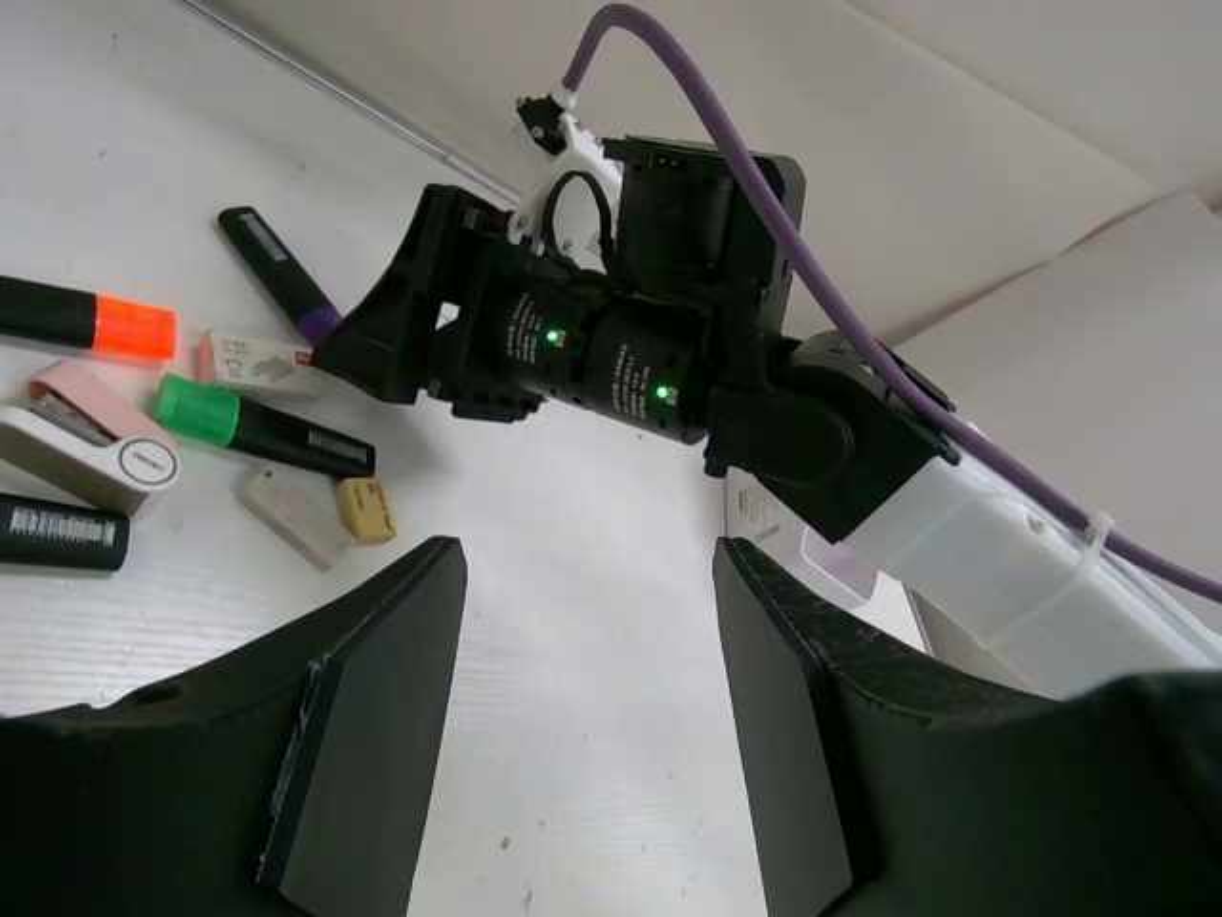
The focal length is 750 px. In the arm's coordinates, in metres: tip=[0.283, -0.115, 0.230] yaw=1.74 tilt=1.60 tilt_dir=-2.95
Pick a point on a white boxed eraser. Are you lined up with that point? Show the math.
White boxed eraser: at (243, 363)
Where the gripper would land if it went straight down: (196, 807)
Offset right in the image ≈ -0.053 m (as if seen from straight overhead; perspective puts the point's pixel right of the landing spot)
Offset up in the image ≈ 0.190 m
Image right, in the arm's axes = (cos(yaw), sin(yaw)) = (cos(1.74), sin(1.74)) = (-0.168, 0.986)
Image up, in the arm's axes = (-sin(yaw), cos(yaw)) = (-0.986, -0.168)
Move = offset right · image right + offset up · image up = -0.053 · (-0.168, 0.986) + 0.190 · (-0.986, -0.168) = (-0.178, -0.084) m
Target = tip + move = (0.283, -0.115) + (-0.178, -0.084) = (0.105, -0.199) m
Length of the move = √((-0.178)² + (-0.084)²) = 0.197 m
Lined up (within 0.02 m)? 0.197 ≥ 0.02, so no
